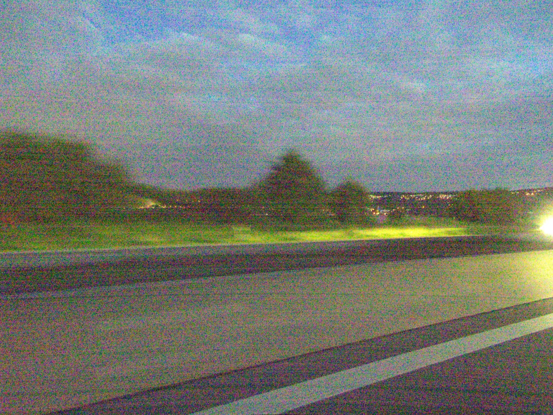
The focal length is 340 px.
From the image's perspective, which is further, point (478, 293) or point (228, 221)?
point (228, 221)

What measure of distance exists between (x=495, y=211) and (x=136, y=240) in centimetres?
4686

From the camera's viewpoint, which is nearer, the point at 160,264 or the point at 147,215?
the point at 160,264

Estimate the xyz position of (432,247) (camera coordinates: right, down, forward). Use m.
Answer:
(4.05, 0.99, 8.69)

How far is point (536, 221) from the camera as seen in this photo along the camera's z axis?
175 ft

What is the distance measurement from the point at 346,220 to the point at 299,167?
23.5ft

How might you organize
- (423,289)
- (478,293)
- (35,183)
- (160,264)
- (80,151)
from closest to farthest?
(423,289)
(478,293)
(160,264)
(35,183)
(80,151)

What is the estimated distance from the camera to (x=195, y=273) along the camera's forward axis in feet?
16.1

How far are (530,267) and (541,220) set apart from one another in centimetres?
6311

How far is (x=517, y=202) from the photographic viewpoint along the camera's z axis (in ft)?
162

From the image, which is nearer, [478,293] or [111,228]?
[478,293]

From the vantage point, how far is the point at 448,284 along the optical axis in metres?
4.92

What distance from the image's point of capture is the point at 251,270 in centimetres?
572

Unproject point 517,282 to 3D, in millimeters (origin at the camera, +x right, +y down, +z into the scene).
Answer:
(4188, 1251, 5770)

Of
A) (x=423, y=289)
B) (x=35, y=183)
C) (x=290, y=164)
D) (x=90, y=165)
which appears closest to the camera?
(x=423, y=289)

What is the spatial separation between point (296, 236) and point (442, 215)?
3093 centimetres

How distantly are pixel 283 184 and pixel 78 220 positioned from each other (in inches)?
642

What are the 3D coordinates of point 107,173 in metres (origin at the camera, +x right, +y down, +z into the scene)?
(-11.56, -2.27, 23.74)

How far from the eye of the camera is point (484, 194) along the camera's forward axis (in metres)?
45.3

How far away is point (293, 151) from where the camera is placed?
32.6 metres

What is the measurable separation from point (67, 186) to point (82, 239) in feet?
15.4

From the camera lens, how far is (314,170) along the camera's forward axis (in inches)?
1279

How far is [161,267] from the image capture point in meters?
5.93
